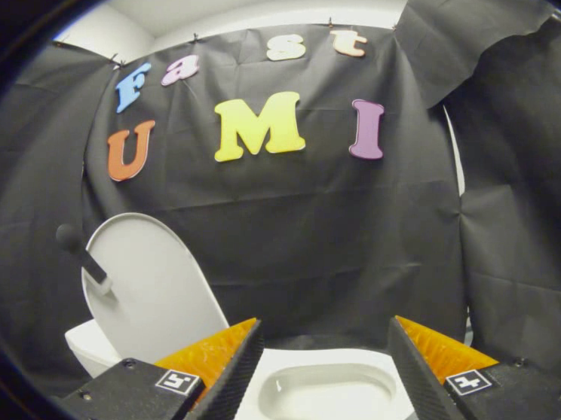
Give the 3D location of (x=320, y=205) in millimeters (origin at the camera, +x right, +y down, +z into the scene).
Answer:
(169, -24, 1020)

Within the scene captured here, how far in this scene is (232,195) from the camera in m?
1.052

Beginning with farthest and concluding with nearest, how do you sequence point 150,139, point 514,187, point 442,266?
point 150,139
point 442,266
point 514,187

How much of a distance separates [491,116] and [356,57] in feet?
2.456

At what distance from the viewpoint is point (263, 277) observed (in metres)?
1.068

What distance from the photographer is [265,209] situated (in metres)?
1.045

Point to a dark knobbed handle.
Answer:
(81, 252)

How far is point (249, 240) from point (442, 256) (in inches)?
33.79

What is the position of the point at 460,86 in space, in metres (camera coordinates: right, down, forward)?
(0.656, -0.591, 0.633)

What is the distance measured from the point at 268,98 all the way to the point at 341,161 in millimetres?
484

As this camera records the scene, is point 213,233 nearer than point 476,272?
No

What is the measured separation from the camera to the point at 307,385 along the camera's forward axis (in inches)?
18.23

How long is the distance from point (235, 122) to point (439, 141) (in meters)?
0.904

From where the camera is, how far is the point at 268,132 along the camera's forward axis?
1.020 meters

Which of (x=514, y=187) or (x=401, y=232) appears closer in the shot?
(x=514, y=187)

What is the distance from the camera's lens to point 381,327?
98.2 cm

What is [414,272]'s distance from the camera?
945mm

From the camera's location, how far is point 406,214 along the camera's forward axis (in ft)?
3.139
